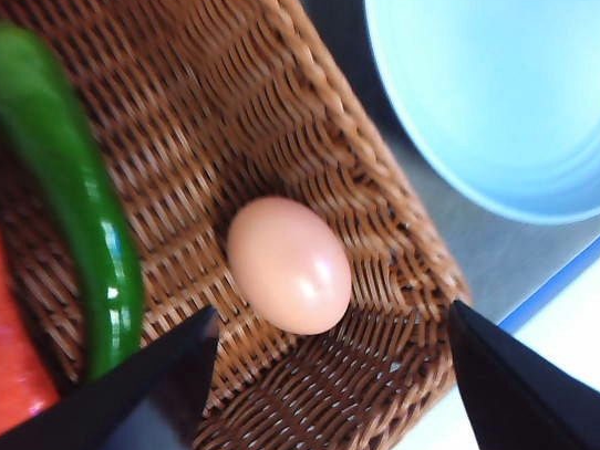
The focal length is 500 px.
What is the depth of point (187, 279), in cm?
21.3
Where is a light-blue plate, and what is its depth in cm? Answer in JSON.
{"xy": [527, 45], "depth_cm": 30.5}
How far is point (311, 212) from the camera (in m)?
0.207
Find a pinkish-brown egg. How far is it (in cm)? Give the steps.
Location: (288, 261)
Opposite edges: (243, 208), (335, 323)
Size in the image = √((335 − 243)² + (323 − 208)²) = 147 px
Physical size ≈ 5.9 cm
Distance = focal length × physical size / size in the image = 500 × 5.9 / 147 = 20.1 cm
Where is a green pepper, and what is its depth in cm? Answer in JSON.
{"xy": [22, 91], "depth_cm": 17.0}
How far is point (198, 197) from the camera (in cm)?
21.9
